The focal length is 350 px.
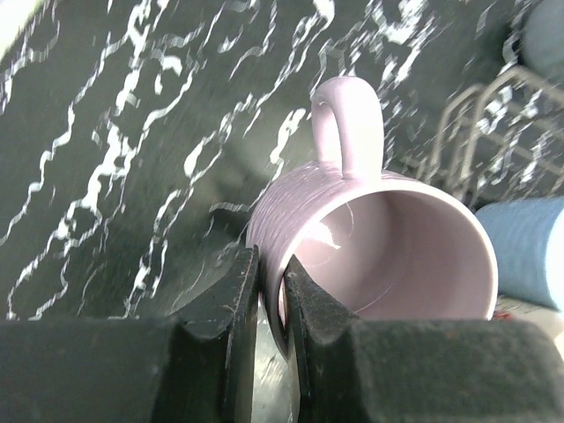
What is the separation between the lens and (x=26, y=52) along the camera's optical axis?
0.804 ft

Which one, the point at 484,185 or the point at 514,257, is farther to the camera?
the point at 484,185

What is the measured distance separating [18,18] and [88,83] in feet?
0.203

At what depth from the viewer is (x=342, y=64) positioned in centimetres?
31.7

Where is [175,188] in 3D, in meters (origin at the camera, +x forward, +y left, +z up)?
(0.274, 0.079, 0.020)

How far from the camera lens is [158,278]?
0.270 m

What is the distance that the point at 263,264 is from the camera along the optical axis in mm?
138

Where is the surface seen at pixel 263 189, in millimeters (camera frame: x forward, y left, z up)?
(296, 10, 20)

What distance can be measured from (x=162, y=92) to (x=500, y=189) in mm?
357

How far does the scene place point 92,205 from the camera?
0.843ft

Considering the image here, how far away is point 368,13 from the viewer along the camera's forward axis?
326 mm

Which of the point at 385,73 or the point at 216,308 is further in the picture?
the point at 385,73

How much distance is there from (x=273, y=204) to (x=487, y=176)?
1.011 feet

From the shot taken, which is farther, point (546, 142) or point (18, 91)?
point (546, 142)

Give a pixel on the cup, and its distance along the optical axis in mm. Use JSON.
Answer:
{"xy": [388, 256], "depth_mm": 195}

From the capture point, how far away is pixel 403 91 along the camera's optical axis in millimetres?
336

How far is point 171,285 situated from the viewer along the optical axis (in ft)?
0.896

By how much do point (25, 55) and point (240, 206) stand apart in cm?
19.0
